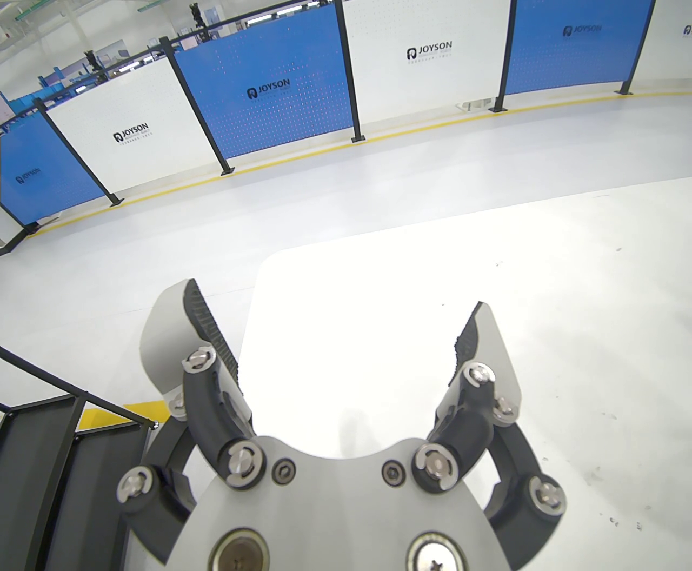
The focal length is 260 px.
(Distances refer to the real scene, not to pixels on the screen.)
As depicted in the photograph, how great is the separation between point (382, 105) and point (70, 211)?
3.779 m

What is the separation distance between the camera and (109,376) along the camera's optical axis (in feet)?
4.163

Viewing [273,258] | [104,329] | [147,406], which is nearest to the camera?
[273,258]

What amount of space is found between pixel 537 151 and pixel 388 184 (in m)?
1.164

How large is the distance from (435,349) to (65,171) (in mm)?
4027

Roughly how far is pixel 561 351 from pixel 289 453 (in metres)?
0.339

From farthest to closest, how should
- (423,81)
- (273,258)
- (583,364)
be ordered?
(423,81) > (273,258) > (583,364)

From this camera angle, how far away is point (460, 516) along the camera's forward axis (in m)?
0.052

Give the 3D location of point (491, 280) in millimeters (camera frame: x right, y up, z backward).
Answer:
(216, 18, -357)

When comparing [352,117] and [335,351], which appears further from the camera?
[352,117]

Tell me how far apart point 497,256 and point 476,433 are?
38.8 cm

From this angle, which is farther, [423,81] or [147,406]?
[423,81]

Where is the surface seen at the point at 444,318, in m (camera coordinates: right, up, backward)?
(0.138, -0.033, -0.331)

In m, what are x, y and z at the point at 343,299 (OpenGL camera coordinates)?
(0.009, -0.010, -0.382)

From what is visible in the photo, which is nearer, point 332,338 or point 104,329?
point 332,338

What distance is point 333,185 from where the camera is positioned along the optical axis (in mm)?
2084

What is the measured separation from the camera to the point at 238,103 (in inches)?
89.32

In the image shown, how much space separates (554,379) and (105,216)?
3.742 metres

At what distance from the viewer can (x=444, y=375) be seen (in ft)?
0.932

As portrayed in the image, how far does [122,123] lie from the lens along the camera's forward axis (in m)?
2.295

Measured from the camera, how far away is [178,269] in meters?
1.750

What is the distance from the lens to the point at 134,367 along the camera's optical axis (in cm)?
127.7

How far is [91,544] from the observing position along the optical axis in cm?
62.5
